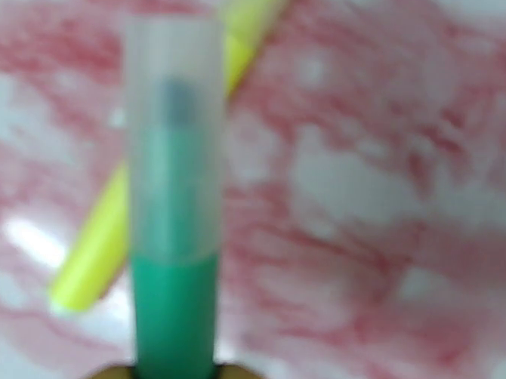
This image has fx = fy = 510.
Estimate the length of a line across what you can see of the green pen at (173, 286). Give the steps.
True size ≈ 1.3 cm
Opposite edges: (133, 287), (216, 285)
Size in the image = sqrt((216 - 133)^2 + (287 - 285)^2) = 83 px
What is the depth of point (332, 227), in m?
0.13
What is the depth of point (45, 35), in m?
0.16
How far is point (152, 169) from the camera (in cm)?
7.1
